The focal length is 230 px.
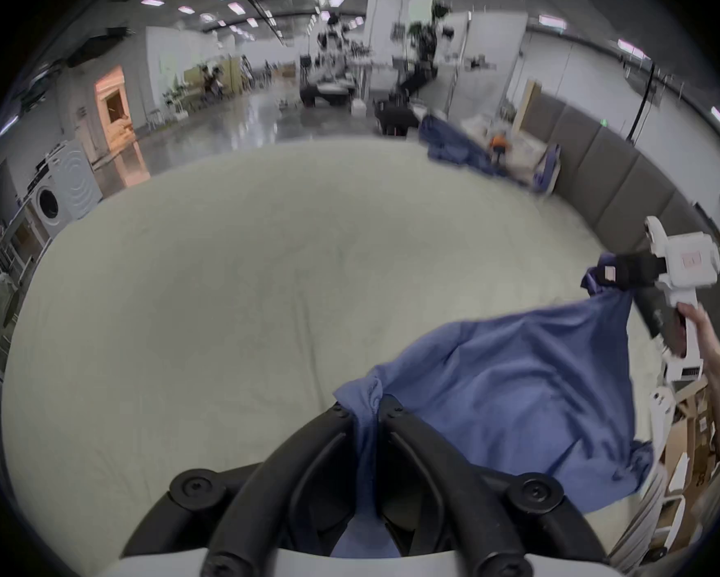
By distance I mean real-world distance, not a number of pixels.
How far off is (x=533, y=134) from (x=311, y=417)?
1085 millimetres

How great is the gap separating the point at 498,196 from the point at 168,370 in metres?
0.70

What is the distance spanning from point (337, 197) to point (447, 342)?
1.024 ft

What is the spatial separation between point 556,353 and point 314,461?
0.948 ft

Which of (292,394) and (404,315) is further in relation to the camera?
(404,315)

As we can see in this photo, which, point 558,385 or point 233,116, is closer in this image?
point 558,385

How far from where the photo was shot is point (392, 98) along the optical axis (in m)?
1.76

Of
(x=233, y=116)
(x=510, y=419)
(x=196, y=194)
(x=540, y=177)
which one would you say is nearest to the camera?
(x=510, y=419)

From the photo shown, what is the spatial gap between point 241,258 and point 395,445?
30.1 centimetres

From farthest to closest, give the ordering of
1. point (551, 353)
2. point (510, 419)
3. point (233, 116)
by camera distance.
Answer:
point (233, 116), point (551, 353), point (510, 419)

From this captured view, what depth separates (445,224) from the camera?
0.38 meters

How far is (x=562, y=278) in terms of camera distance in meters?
0.33

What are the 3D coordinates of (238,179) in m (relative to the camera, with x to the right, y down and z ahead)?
(-0.267, -0.241, 0.431)

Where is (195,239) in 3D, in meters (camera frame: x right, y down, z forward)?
(-0.268, -0.082, 0.312)

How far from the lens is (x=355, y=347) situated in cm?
23.2

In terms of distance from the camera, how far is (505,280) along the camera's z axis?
1.012 ft

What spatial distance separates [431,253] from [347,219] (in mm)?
139

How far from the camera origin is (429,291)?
0.931ft

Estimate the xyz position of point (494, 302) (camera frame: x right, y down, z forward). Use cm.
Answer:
(18.3, 1.8, 28.2)

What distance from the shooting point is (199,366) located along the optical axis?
20.0 cm

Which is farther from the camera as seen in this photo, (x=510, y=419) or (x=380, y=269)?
(x=380, y=269)

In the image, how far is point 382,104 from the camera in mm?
1823

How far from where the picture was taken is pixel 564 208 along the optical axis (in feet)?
1.75
